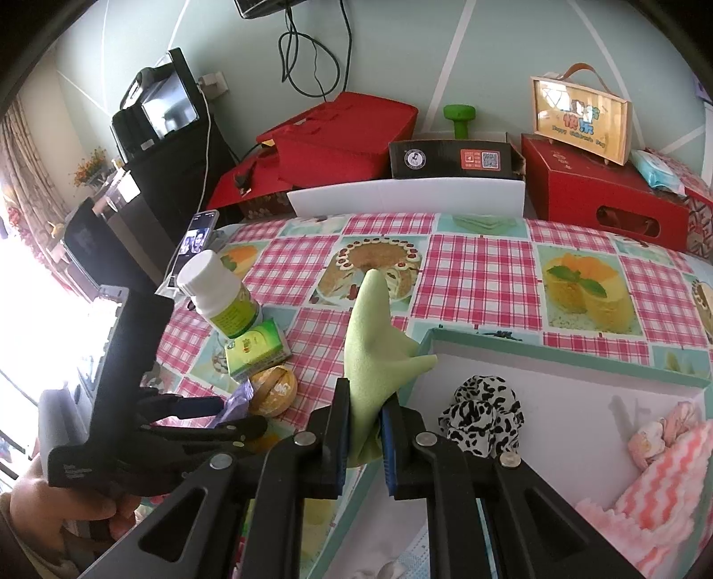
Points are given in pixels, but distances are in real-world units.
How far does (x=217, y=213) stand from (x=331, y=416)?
0.491m

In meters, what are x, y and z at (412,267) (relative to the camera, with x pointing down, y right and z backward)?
(-0.051, 0.055, -0.290)

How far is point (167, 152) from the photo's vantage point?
488 millimetres

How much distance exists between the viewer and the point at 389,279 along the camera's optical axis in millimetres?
288

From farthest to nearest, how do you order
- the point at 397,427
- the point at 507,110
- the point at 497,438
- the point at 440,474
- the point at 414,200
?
the point at 507,110 > the point at 414,200 > the point at 497,438 > the point at 397,427 > the point at 440,474

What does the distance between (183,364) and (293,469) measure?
0.314 meters

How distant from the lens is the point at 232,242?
0.457 m

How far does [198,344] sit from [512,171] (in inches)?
19.39

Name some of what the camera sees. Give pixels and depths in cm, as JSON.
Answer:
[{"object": "light green cloth", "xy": [379, 352], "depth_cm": 11.0}, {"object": "white box", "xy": [566, 356], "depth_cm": 15.4}, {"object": "white board", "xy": [406, 198], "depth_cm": 38.6}]

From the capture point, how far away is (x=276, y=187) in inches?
19.36

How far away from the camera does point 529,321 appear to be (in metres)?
0.208

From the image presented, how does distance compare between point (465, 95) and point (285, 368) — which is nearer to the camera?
point (285, 368)

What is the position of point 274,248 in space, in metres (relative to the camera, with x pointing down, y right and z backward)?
(-0.099, -0.132, -0.391)

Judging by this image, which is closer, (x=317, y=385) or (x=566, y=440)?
(x=566, y=440)

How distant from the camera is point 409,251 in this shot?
304mm

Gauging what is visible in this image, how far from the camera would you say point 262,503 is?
0.158 feet

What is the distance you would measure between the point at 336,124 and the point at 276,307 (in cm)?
36.7

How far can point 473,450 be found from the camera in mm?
129
